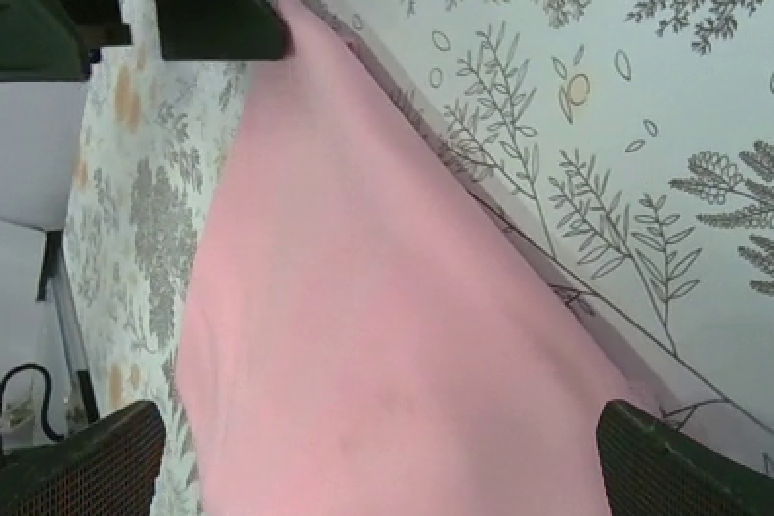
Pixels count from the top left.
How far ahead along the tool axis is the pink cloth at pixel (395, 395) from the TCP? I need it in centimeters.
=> 4.7 centimetres
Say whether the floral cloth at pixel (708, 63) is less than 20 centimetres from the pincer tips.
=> yes
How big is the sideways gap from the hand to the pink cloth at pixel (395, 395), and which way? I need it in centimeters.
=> right: 0.4 centimetres
